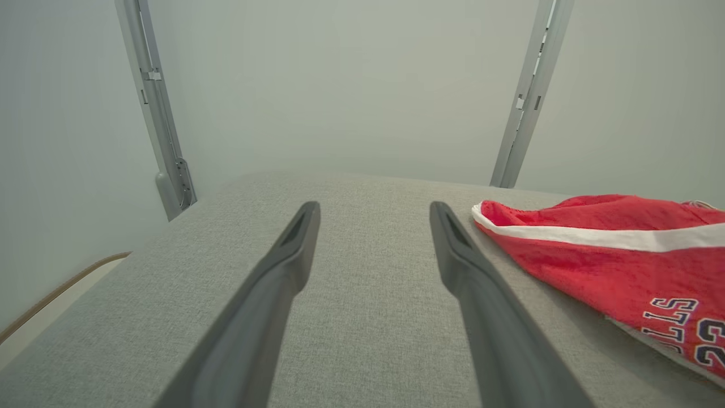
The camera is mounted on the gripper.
Camera-to-shorts at (595, 255) range? Report lengths in metres. Just the number.
0.256

The spot at (354, 123) is less than 0.4 metres from camera, true? Yes or no?
no

Which sits in front relative to the camera, the spot at (277, 120) or the spot at (126, 142)?
spot at (126, 142)

Less than 0.13 metres from the camera: is that where the spot at (84, 298) is? Yes or no?
no

